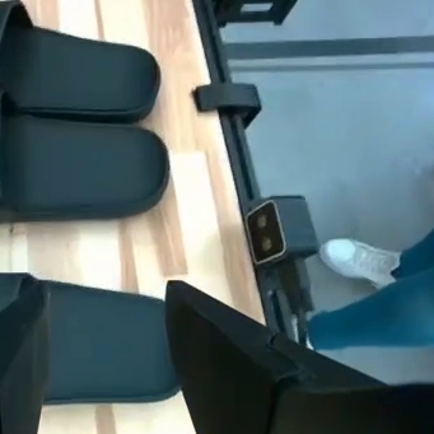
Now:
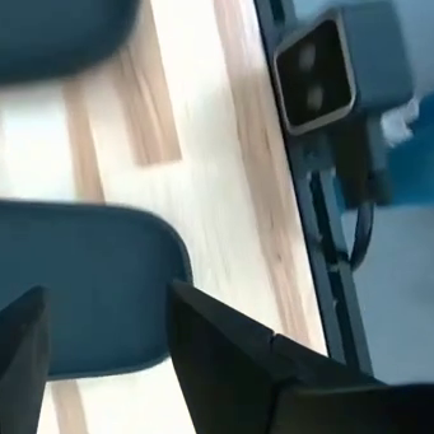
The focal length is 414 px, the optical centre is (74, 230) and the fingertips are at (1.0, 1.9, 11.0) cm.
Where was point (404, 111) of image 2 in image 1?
[316, 260]
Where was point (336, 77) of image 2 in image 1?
[276, 234]
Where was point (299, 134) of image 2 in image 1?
[259, 264]
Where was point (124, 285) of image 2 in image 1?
[148, 344]
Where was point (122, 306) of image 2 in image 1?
[147, 356]
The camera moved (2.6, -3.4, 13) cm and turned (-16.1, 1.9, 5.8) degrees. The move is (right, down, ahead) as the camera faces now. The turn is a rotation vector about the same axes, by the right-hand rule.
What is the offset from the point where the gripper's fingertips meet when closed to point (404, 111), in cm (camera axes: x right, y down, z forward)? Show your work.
Same point in image 1: (316, 260)
Lens distortion: small
Without the rotation = (316, 260) rotated by (16.1, -1.9, -5.8) degrees = (300, 119)
Parallax in x = 300 - 404 = -104 px
Pixels from centre = 300 - 74 = 226 px
Depth = (focal length * move right - pixels from centre * move ahead) / parallax = (414 * 2.6 - 226 * 13) / (-104) = (1076.4 - 2938) / (-104) = -1861.6 / (-104) = 17.9 cm
Right of the camera: about 14.5 cm
Down from the camera: about -5.2 cm
Offset = (right, down, depth) - fingertips = (14.5, -5.2, 17.9) - (1.0, 1.9, 11.0) = (13.5, -7.1, 6.9) cm
Between the fingers? no
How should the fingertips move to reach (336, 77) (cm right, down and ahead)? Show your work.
Same point in image 1: (276, 234)
Lens distortion: small
Without the rotation = (276, 234) rotated by (16.1, -1.9, -5.8) degrees = (261, 95)
Parallax in x = 261 - 336 = -75 px
Pixels from centre = 261 - 74 = 187 px
Depth = (focal length * move right - pixels from centre * move ahead) / parallax = (414 * 2.6 - 187 * 13) / (-75) = (1076.4 - 2431) / (-75) = -1354.6 / (-75) = 18.1 cm
Right of the camera: about 11.7 cm
Down from the camera: about -6.8 cm
Offset = (right, down, depth) - fingertips = (11.7, -6.8, 18.1) - (1.0, 1.9, 11.0) = (10.7, -8.7, 7.1) cm
Between the fingers? no
